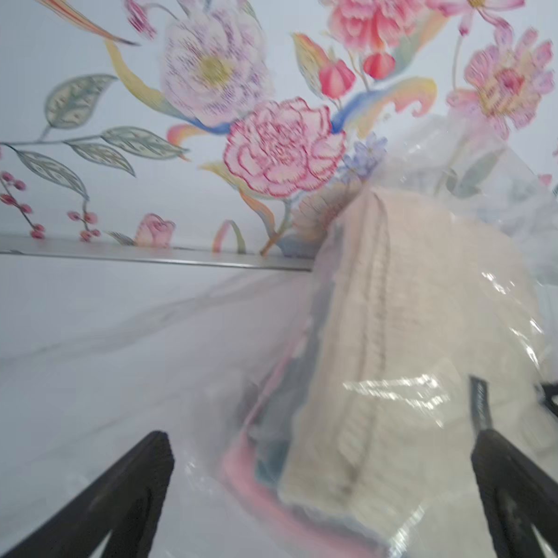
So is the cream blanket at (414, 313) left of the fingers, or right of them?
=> Going by the photo, right.
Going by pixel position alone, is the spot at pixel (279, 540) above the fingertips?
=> No.
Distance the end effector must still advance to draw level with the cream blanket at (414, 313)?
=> Around 14.4 cm forward.
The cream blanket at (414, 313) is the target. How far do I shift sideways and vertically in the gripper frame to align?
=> The gripper should go 7.0 cm right and 5.1 cm down.
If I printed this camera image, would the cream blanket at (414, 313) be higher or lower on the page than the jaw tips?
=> In the camera image, the cream blanket at (414, 313) appears higher than the jaw tips.
